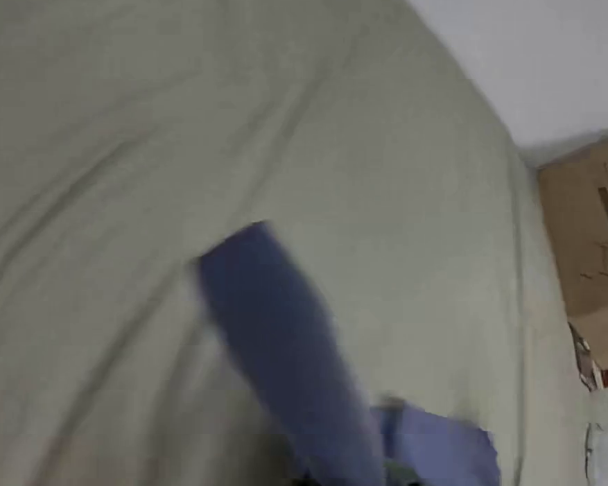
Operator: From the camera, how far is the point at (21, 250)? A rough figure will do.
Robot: 7 inches
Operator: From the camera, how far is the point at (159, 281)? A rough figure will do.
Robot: 9 inches
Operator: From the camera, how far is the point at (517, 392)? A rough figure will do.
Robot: 20 inches
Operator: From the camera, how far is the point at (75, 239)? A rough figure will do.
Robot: 8 inches
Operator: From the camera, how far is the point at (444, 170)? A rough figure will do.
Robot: 23 inches
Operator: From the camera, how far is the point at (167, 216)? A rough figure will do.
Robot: 10 inches
